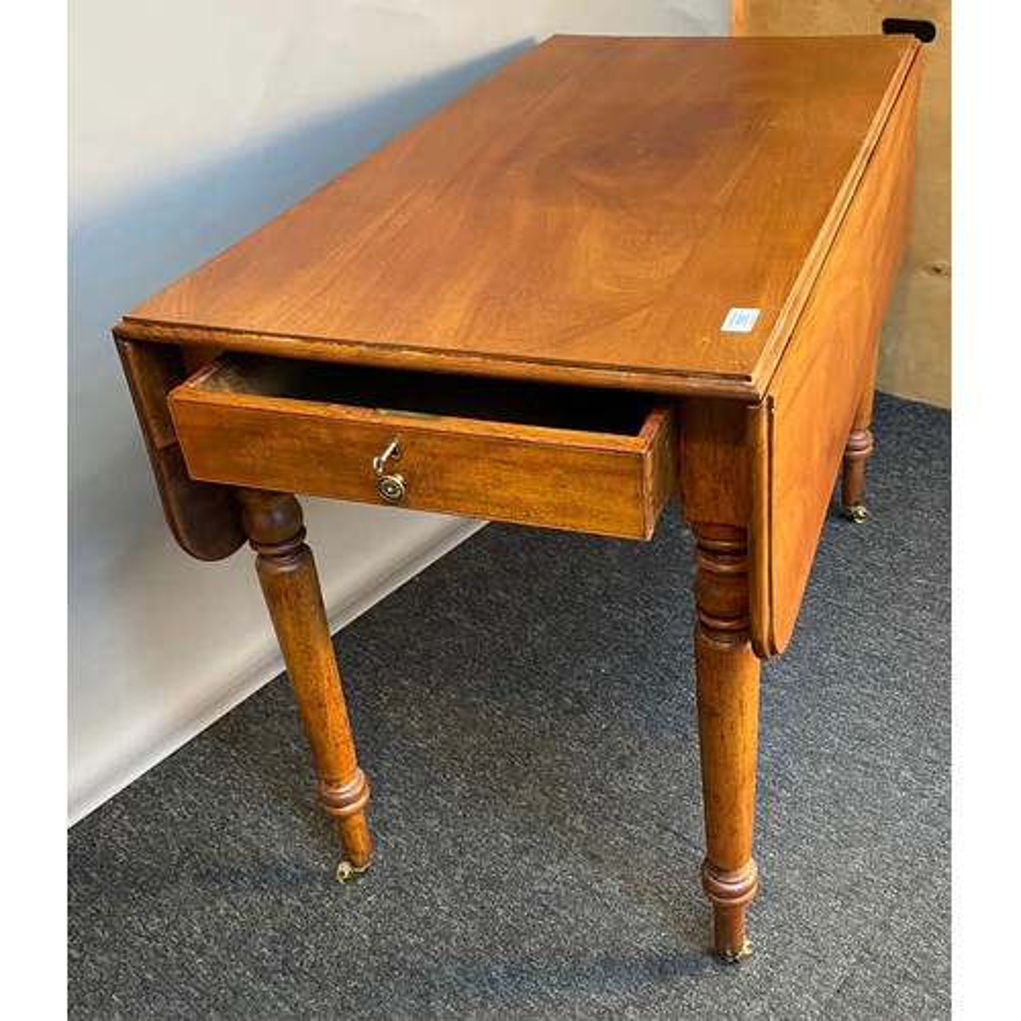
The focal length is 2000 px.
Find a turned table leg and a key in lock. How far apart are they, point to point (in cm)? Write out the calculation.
Turned table leg: at (727, 730), depth ≈ 199.2 cm
Key in lock: at (386, 478), depth ≈ 183.9 cm
Gap in the image plane ≈ 41.3 cm
Depth gap = 199.2 - 183.9 = 15.3 cm
Distance = √(gap in the image plane² + depth gap²) = √(41.3² + 15.3²) = 44.0 cm
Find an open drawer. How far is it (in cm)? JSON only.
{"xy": [431, 440], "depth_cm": 180.6}
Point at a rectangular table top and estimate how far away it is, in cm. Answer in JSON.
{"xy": [570, 219], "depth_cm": 206.5}
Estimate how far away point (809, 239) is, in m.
1.940
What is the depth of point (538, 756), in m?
2.475
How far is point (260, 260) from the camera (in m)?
2.031
